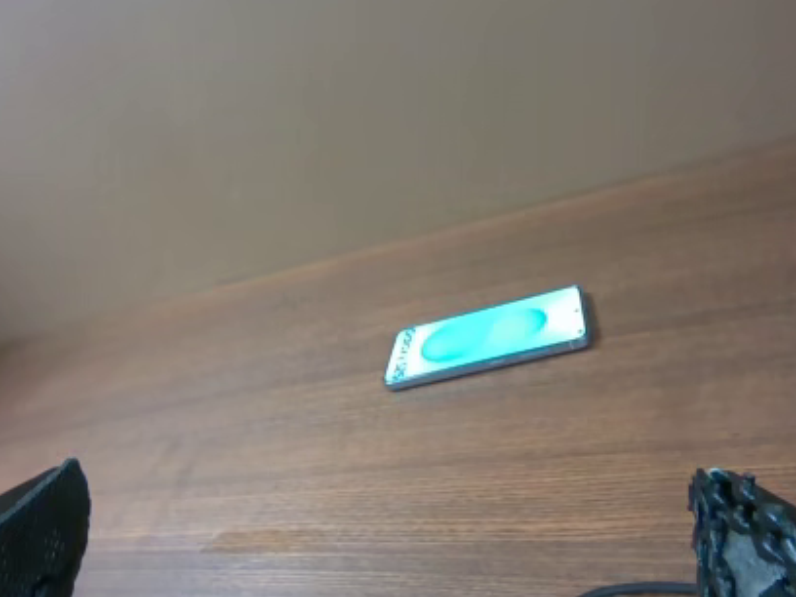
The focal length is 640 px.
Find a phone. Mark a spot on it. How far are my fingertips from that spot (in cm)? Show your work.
Where the fingertips would meet: at (392, 499), depth ≈ 9.5 cm
Phone: at (519, 330), depth ≈ 43.9 cm
Forward = object depth − fingertip depth = 43.9 − 9.5 = 34.4 cm
Right of the fingertips ≈ 8.7 cm
Down from the fingertips ≈ 0.9 cm
Straight-line distance = √(forward² + right² + down²) = √(34.4² + 8.7² + 0.9²) = 35.5 cm
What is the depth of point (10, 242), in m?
0.848
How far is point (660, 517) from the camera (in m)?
0.281
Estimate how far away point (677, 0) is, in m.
0.504
